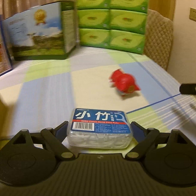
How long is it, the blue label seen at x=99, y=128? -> 7.0cm
